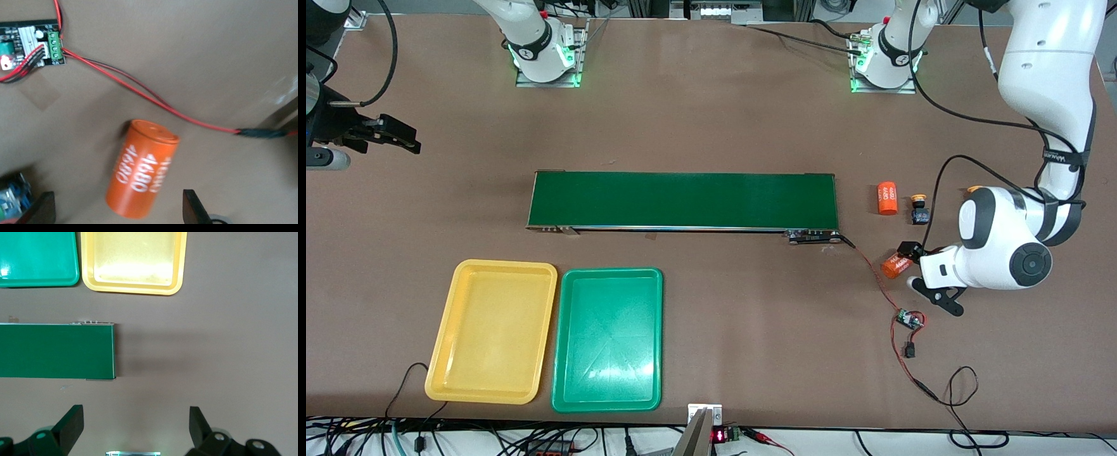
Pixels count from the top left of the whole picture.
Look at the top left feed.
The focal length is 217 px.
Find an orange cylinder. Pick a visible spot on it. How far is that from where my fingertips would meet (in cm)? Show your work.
Where the fingertips would meet: pixel (119, 195), depth: about 16.4 cm
Orange cylinder: pixel (143, 169), depth: about 18.1 cm
Forward = object depth - fingertip depth = 18.1 - 16.4 = 1.7 cm
Right of the fingertips: about 1.8 cm
Down from the fingertips: about -1.6 cm
Distance = sqrt(forward^2 + right^2 + down^2) = sqrt(1.7^2 + 1.8^2 + (-1.6)^2) = 2.9 cm
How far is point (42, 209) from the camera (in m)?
0.13
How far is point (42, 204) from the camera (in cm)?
12.9
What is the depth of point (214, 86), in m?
0.22
